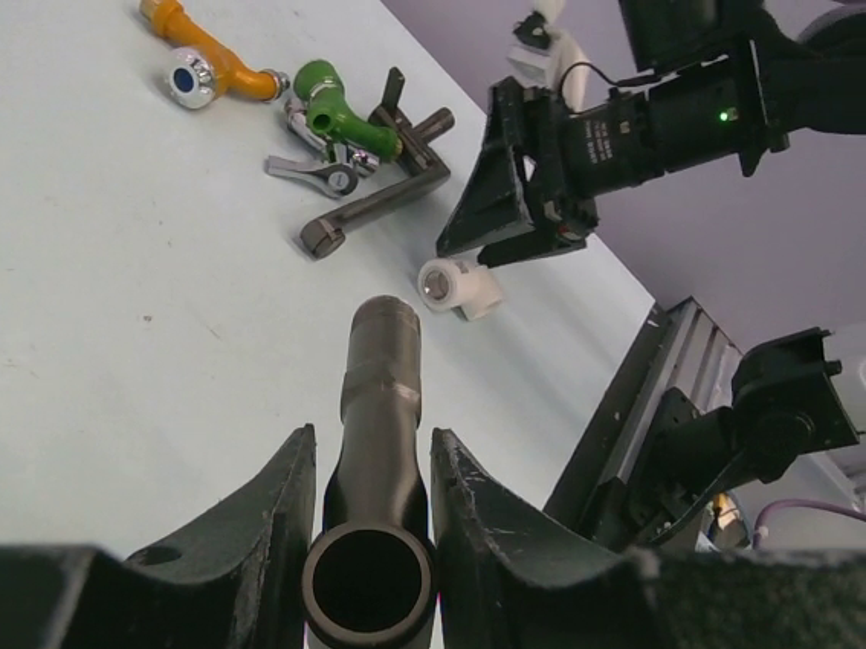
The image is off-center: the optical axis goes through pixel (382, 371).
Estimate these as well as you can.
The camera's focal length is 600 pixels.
Operator: position of the white elbow fitting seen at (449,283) wrt camera, x right, y down, z forward, units inches?
Robot: [1.9, -2.5, 17.2]
Operator: Estimate the offset from the camera to the green tap in inches, expressed along x right, y down, z forward.
Robot: [-2.0, -8.9, 18.5]
